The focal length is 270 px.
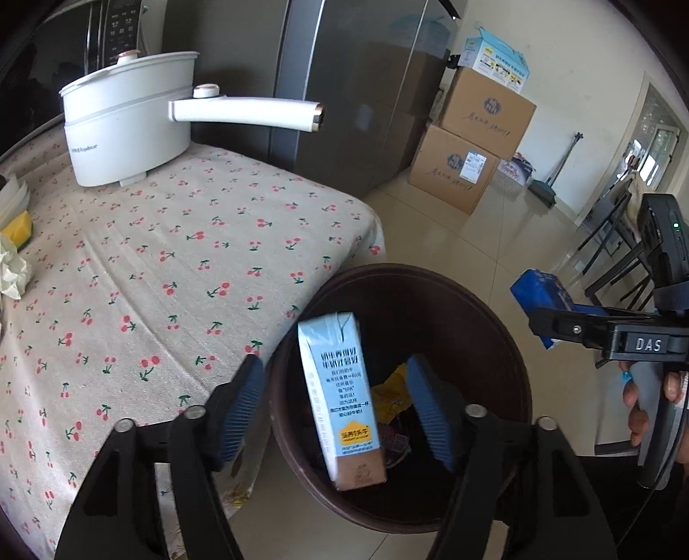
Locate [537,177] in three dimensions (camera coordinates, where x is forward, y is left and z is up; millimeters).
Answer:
(1742, -1844, 1039)

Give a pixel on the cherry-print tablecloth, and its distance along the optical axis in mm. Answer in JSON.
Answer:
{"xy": [172, 267], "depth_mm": 188}

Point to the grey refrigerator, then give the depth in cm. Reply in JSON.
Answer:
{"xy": [345, 86], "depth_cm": 40.6}

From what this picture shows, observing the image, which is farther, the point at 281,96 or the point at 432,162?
the point at 432,162

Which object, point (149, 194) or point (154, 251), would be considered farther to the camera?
point (149, 194)

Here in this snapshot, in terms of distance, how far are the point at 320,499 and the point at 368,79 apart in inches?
26.97

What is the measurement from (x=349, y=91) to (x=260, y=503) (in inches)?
30.29

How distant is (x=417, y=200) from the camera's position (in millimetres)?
1003

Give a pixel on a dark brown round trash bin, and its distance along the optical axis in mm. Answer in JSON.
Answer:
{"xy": [495, 345], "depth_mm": 263}

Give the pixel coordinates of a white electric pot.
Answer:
[125, 129]

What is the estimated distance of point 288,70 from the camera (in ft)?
1.085

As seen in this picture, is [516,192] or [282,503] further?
[516,192]

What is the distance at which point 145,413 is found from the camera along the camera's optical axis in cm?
11.2

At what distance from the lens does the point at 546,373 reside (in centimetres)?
59.9

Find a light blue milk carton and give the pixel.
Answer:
(340,401)

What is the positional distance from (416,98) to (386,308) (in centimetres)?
83.3

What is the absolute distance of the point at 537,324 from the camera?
0.135m

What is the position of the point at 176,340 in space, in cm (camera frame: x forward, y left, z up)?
(14.8, 10.5, -3.3)

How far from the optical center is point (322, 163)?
519 millimetres

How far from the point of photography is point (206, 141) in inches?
19.94

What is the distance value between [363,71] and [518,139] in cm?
76.3

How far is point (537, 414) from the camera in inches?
19.97

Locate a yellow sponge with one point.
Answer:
(17, 228)
